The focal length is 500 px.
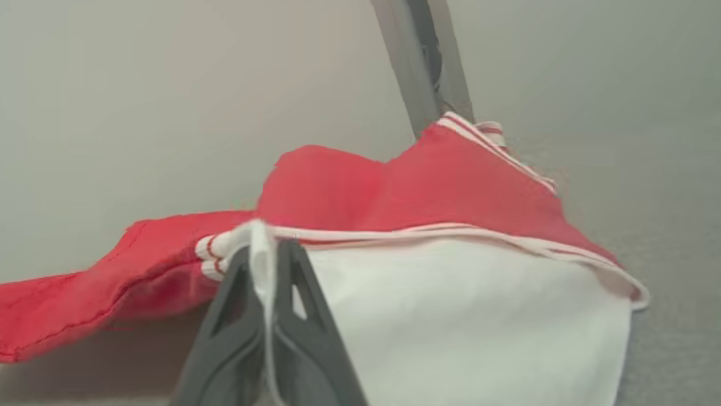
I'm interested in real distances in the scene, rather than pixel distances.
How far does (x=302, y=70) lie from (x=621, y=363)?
0.508 m

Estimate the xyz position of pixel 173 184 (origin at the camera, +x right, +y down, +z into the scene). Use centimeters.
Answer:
(-28.5, -2.8, 72.3)

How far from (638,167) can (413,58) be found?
0.357 m

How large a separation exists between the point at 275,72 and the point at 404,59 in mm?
155

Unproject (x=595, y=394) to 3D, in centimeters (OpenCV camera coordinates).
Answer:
(6.8, 5.7, 15.9)

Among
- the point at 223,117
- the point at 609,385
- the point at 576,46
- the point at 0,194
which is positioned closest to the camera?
the point at 609,385

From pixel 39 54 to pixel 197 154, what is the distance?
268mm

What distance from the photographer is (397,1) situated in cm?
56.2

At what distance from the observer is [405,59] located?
59.3 cm

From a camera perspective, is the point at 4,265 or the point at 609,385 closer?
the point at 609,385

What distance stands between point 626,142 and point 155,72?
21.63 inches

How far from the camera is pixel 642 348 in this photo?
0.596 ft

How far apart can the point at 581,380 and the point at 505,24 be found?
47.4 cm

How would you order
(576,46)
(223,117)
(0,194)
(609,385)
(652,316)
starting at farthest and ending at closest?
(0,194), (223,117), (576,46), (652,316), (609,385)

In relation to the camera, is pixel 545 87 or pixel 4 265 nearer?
pixel 545 87

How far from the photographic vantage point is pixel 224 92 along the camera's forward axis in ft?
2.086

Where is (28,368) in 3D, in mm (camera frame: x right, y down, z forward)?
(-214, 108, 285)

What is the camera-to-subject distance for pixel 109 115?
0.676 m

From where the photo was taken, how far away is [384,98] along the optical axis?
616mm

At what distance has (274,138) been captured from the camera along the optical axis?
66.0 centimetres

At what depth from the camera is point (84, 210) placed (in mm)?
778

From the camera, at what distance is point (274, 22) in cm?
58.4

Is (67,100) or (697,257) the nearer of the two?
(697,257)
